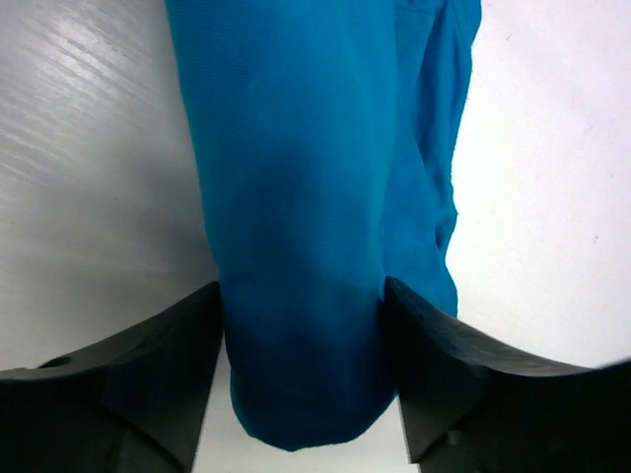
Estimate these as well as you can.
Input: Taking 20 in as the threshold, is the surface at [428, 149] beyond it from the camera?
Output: No
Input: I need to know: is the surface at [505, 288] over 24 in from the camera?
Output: No
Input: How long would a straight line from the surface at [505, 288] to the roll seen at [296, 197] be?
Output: Around 7.6 in.
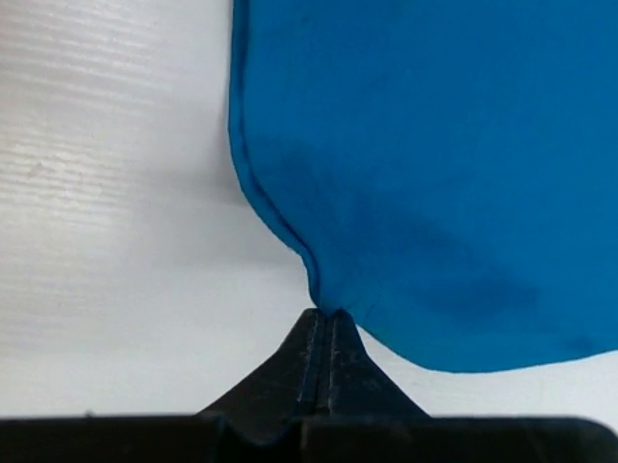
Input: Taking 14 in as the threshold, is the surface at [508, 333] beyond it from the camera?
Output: No
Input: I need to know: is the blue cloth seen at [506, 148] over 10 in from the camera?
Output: No
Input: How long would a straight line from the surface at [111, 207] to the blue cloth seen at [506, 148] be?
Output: Around 5.8 in.
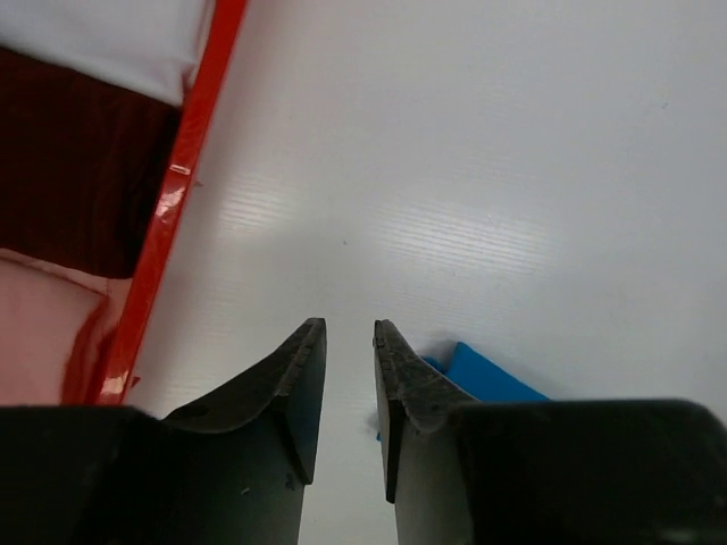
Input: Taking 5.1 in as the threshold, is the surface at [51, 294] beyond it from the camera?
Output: Yes
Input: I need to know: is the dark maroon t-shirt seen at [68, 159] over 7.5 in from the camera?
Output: Yes
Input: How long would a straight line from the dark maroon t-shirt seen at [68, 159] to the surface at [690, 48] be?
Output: Around 19.5 in.
